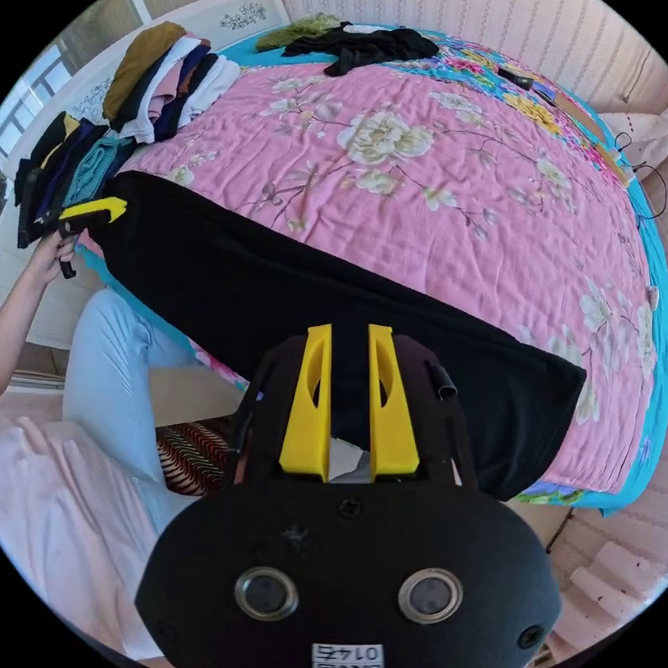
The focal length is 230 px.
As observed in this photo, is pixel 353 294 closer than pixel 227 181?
Yes

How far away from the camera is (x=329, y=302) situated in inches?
11.02

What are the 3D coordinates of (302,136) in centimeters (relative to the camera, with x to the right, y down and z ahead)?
(-6.9, -39.1, 35.5)

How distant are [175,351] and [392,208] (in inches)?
24.73

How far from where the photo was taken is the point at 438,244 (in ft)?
0.905

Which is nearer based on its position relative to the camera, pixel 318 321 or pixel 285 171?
pixel 318 321

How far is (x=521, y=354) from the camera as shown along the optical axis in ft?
0.774

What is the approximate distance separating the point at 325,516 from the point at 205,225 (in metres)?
0.405

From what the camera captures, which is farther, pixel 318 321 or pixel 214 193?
pixel 214 193

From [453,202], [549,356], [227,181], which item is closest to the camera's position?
[549,356]

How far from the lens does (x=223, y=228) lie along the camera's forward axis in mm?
313

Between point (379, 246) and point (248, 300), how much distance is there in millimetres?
188

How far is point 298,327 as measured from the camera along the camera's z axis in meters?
0.282

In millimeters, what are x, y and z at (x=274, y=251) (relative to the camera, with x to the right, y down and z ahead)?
(-83, -112, 299)

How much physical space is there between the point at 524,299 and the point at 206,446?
0.680m

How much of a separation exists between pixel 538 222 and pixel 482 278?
192 mm

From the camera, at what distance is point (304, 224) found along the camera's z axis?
1.008 ft

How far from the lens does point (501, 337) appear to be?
0.242 metres

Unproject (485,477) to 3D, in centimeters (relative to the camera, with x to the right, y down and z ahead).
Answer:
(20.0, 19.6, 23.3)

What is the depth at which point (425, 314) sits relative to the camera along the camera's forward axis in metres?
0.261

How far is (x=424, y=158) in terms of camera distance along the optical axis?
0.310 metres

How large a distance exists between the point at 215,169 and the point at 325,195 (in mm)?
252

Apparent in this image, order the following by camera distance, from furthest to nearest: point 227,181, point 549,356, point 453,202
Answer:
1. point 227,181
2. point 453,202
3. point 549,356
